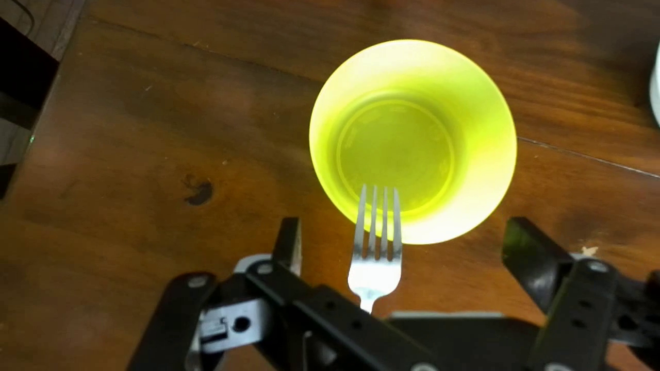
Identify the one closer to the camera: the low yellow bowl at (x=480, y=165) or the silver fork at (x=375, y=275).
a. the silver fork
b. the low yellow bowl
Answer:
a
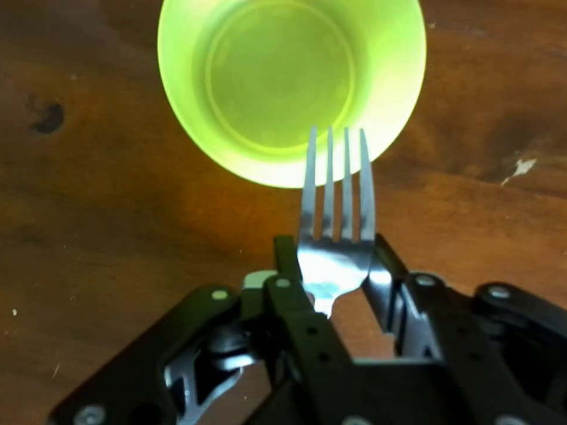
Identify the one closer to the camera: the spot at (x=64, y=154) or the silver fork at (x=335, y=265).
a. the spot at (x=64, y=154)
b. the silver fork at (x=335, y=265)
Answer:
b
